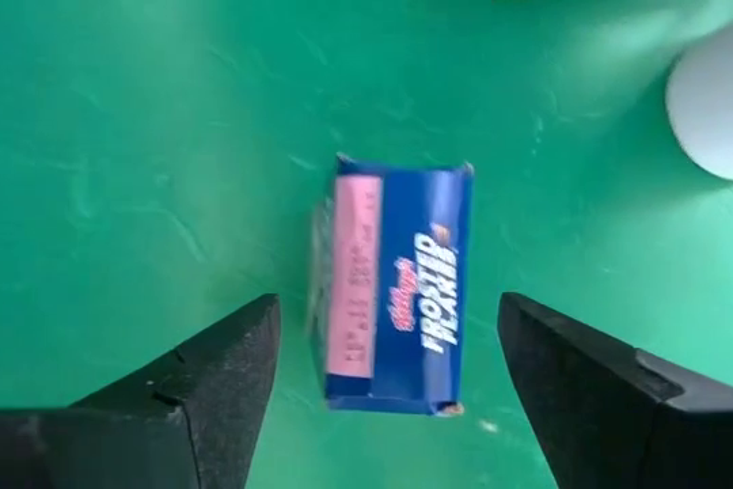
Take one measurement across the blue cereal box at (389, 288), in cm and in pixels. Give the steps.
Real size ~ 6.7 cm
Edge pixels: (383, 412), (395, 165)
Size in the image = sqrt((395 - 383)**2 + (412 - 165)**2) = 247 px
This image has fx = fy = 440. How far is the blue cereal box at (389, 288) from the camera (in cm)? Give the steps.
Distance from the camera = focal length * real size / size in the image = 440 * 6.7 / 247 = 11.9 cm
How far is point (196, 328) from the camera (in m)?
0.232
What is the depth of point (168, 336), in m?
0.229
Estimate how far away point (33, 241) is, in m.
0.223
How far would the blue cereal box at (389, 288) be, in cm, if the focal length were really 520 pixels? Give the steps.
Distance from the camera = focal length * real size / size in the image = 520 * 6.7 / 247 = 14.1 cm
